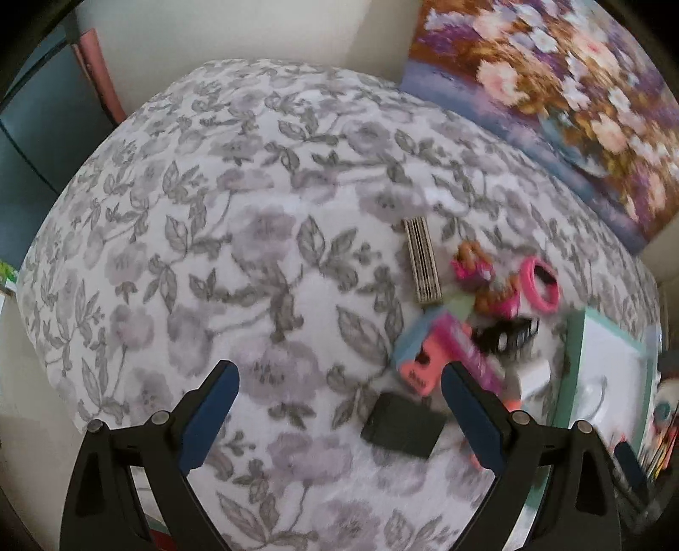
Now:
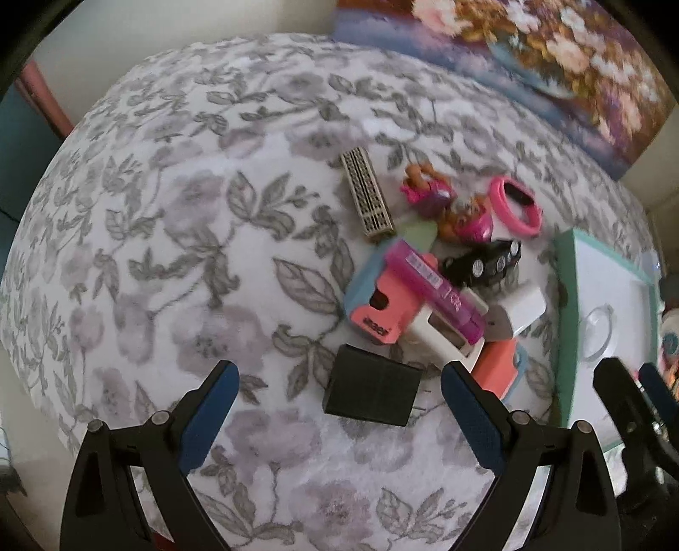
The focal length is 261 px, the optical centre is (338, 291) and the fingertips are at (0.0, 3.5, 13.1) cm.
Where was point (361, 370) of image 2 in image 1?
[395, 409]
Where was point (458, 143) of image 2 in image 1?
[501, 219]
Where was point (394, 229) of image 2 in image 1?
[442, 299]
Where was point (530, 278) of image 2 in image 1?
[541, 351]
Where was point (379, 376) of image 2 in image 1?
[409, 416]
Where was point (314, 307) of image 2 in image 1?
[366, 355]
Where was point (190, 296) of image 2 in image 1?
[254, 325]
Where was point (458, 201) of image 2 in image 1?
[496, 282]
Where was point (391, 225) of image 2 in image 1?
[440, 296]
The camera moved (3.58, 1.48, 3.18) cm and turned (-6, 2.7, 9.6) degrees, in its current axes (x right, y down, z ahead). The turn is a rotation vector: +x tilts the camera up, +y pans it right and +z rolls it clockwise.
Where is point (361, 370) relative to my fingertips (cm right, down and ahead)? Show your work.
In image 1: (395, 409)
Lens distortion: too large to triangulate
Estimated depth ≈ 14.0 cm
Right of the camera ≈ 1.3 cm
Down from the camera ≈ 4.4 cm
From the fingertips = (right, down, depth) - fingertips = (1.3, 4.4, 14.0) - (0.0, 3.5, 13.1) = (1.3, 0.9, 0.9) cm
Between the fingers? maybe
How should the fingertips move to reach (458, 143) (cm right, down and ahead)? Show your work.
In image 1: (501, 219)
Lens distortion: too large to triangulate
Estimated depth ≈ 21.9 cm
Right of the camera ≈ 12.5 cm
Down from the camera ≈ -15.5 cm
From the fingertips = (right, down, depth) - fingertips = (12.5, -15.5, 21.9) - (0.0, 3.5, 13.1) = (12.5, -19.0, 8.8) cm
Between the fingers? no
